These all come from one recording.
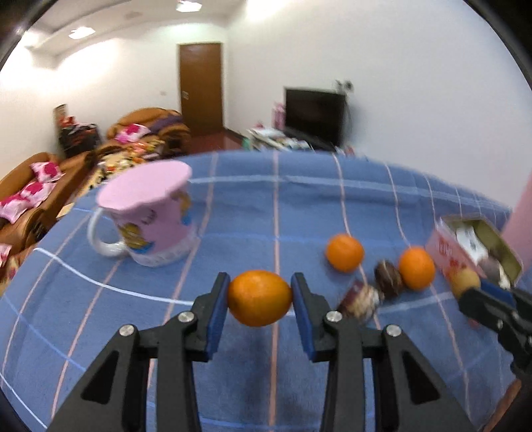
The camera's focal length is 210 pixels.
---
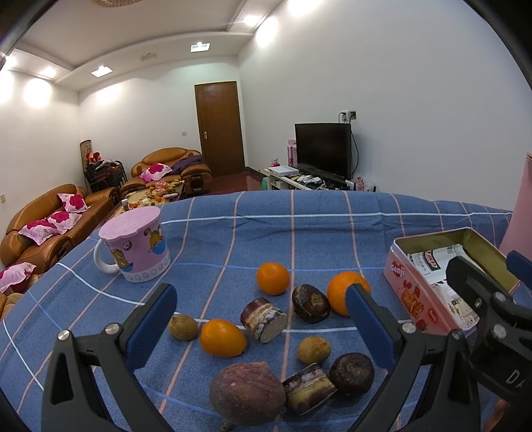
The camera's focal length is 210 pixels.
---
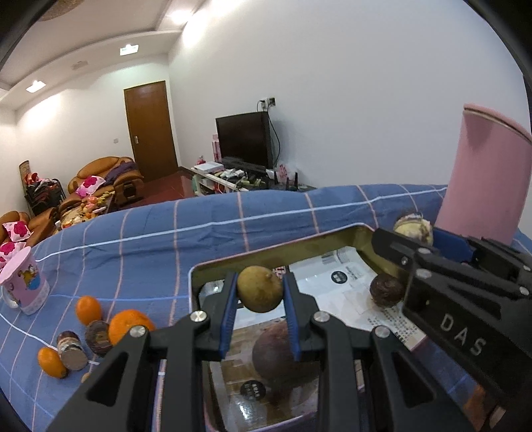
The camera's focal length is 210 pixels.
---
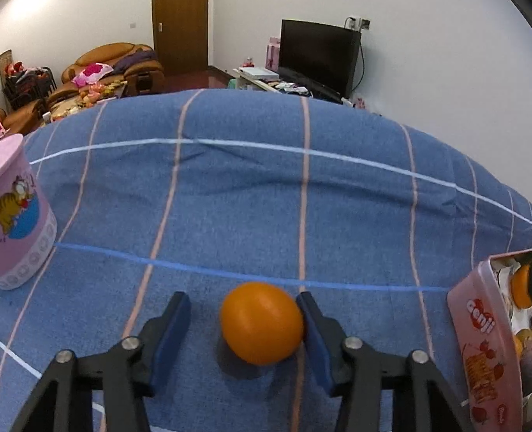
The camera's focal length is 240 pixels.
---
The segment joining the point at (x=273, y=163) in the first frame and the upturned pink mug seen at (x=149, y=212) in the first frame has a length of 7.1 inches.
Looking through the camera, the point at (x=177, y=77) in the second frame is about 120.9 inches away.
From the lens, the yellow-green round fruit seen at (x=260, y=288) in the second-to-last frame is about 4.0 inches away.
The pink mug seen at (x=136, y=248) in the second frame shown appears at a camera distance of 9.1 inches.
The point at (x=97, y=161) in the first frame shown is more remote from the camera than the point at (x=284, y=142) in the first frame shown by 17.8 inches.
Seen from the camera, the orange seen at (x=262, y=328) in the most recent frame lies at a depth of 3.5 inches.
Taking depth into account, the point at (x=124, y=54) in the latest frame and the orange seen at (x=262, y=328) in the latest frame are 149.6 inches apart.
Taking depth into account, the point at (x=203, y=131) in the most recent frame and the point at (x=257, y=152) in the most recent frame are 1.6 inches apart.
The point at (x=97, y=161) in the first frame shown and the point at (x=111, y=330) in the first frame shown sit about 129.3 inches from each other.
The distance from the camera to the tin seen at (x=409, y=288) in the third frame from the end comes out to 6.5 inches.
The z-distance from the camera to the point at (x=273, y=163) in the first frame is 10.8 inches.
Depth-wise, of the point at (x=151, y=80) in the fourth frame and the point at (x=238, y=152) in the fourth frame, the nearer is the point at (x=238, y=152) in the fourth frame.
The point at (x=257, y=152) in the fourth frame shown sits 6.3 inches from the camera.
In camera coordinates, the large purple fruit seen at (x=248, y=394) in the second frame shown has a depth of 3.5 inches.
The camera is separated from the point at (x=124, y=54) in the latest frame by 92.2 inches.
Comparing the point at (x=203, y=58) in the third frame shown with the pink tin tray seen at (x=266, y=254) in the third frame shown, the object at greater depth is the point at (x=203, y=58) in the third frame shown.
